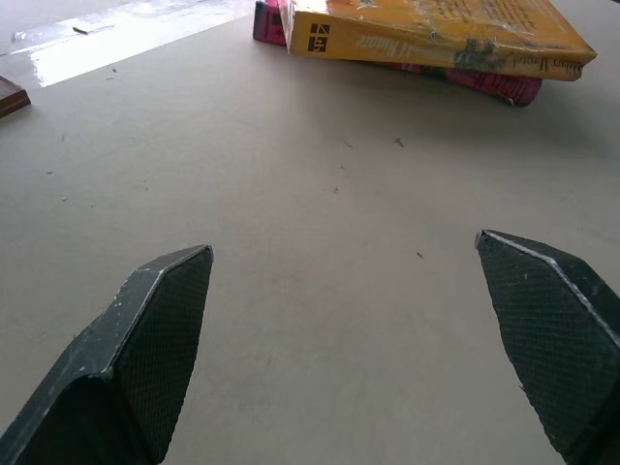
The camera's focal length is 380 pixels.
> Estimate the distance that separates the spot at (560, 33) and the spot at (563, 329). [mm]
281
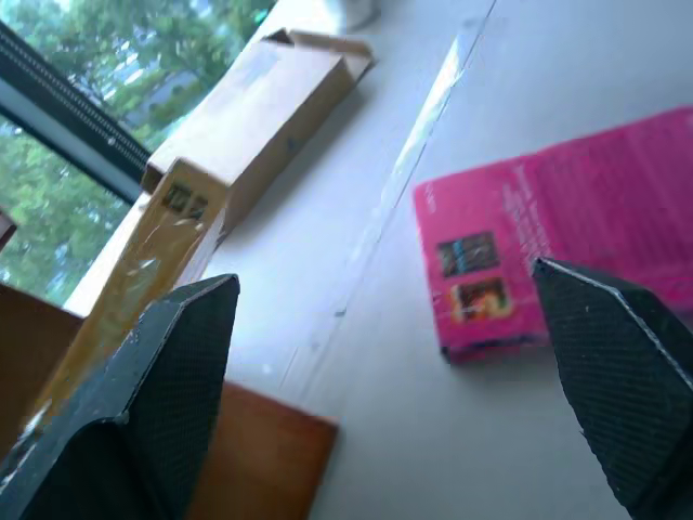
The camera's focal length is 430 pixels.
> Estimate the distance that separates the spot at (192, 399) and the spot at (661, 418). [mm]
74
